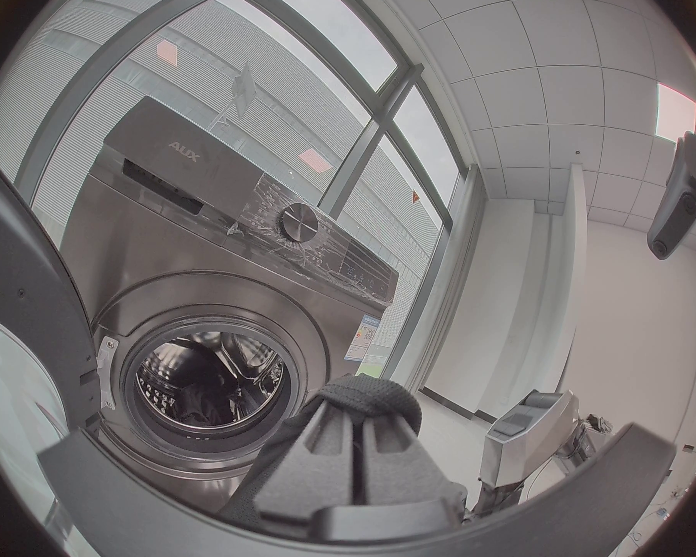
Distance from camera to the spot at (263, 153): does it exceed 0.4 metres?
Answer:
Yes.
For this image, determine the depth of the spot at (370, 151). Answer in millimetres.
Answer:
1125 millimetres.
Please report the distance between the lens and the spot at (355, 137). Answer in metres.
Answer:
The depth is 1.231 metres.
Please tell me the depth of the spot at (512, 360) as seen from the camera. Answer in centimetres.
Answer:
The depth is 177.2 centimetres.
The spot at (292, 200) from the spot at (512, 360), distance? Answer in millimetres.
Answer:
approx 2674 millimetres
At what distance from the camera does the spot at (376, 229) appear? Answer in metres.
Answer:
1.501 metres.
